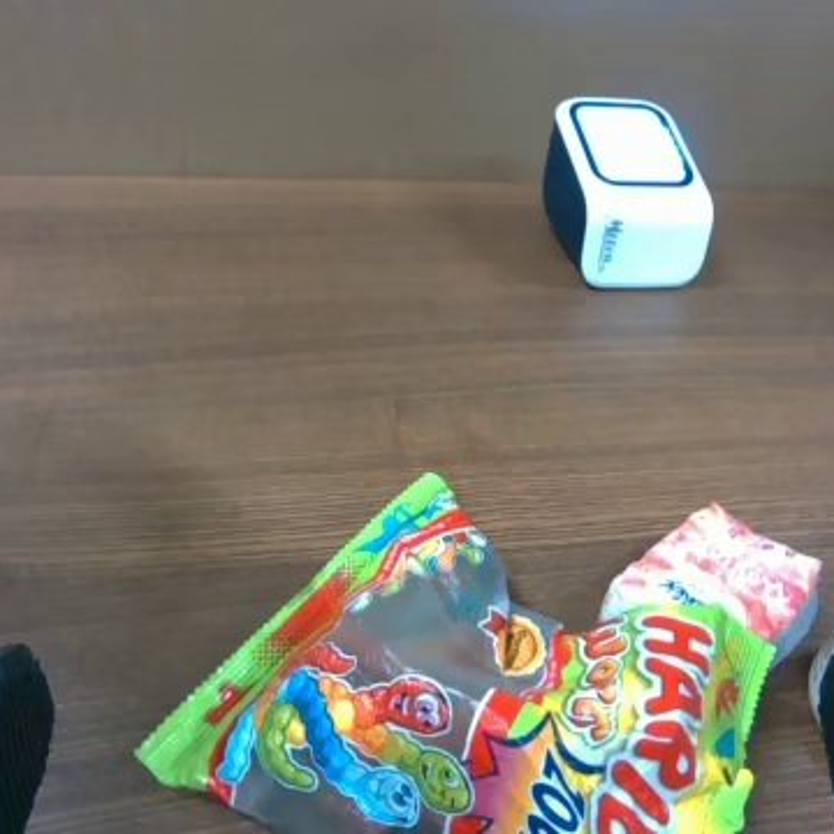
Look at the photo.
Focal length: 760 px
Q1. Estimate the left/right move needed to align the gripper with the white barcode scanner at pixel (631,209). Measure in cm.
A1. 11.8 cm to the right

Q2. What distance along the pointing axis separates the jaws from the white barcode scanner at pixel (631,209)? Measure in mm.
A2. ~407 mm

